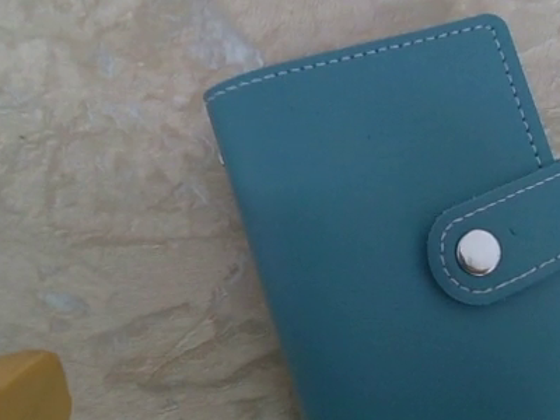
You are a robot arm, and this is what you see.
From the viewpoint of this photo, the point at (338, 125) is 12 cm away.
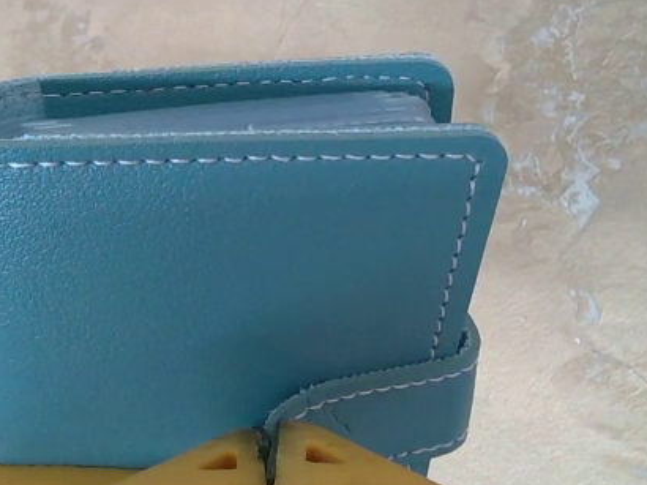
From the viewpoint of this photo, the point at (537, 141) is 27 cm away.
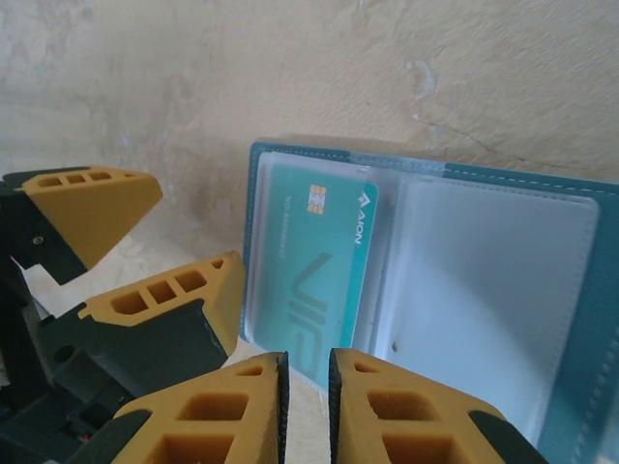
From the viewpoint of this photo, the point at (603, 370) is 10 cm away.
